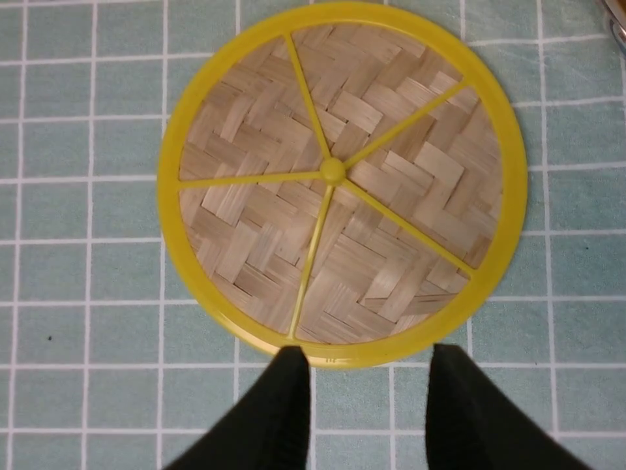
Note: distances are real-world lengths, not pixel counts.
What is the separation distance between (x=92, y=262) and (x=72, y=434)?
10.6 cm

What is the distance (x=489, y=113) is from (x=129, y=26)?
23.8 cm

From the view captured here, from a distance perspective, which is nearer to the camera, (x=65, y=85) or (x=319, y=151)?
(x=319, y=151)

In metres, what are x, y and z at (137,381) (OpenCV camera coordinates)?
(-0.107, 0.090, 0.371)

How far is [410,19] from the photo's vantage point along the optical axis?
0.352 metres

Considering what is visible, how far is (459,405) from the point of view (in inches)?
3.48

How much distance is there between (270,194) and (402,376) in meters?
0.133

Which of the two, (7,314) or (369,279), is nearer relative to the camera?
(369,279)

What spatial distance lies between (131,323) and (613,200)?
0.303 metres

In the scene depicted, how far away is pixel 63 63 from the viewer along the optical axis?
39.9cm

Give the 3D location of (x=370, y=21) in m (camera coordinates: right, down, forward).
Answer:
(0.035, -0.128, 0.354)

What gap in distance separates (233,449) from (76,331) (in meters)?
0.331

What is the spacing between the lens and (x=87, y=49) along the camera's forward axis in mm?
398

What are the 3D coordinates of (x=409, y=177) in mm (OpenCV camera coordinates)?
(54, -32, 330)

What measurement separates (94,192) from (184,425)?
0.514 ft

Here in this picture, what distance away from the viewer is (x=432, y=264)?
32.9 centimetres

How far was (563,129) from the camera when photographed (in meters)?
0.349

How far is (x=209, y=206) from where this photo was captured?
1.154 ft

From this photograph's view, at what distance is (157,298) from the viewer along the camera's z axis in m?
0.374

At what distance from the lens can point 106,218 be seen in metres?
0.384
